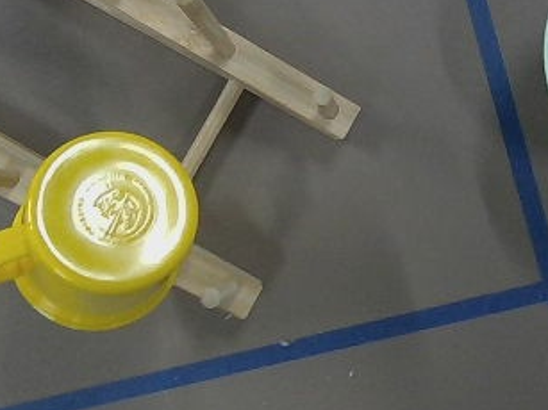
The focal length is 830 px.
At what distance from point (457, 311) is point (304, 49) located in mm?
154

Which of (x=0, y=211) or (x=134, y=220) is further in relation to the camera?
(x=0, y=211)

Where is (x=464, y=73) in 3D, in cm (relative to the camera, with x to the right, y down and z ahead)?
(9.7, -6.6, 41.2)

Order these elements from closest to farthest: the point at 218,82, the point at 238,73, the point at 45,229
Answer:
1. the point at 45,229
2. the point at 238,73
3. the point at 218,82

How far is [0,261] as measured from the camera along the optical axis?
0.33 metres

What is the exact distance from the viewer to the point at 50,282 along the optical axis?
1.107 ft

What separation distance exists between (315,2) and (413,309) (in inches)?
6.48

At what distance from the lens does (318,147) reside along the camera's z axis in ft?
1.39

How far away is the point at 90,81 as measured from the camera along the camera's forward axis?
43.9cm

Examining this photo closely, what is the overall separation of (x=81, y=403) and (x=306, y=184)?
0.525 ft

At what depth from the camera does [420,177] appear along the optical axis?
1.361ft

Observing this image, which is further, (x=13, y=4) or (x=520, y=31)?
(x=13, y=4)

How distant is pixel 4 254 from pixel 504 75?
0.25 meters

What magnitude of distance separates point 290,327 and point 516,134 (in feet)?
0.49

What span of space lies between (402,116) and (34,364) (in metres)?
0.23

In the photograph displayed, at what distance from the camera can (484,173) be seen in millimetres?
410

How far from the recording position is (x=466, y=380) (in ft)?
1.35

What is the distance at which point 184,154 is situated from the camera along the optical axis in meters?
0.43

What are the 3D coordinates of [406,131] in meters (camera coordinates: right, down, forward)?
(0.067, -0.038, 0.416)

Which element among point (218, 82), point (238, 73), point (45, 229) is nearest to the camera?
point (45, 229)

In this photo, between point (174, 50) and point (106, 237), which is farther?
point (174, 50)

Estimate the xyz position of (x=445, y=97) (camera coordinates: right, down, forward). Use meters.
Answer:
(0.087, -0.055, 0.413)

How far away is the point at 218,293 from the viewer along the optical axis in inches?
14.63
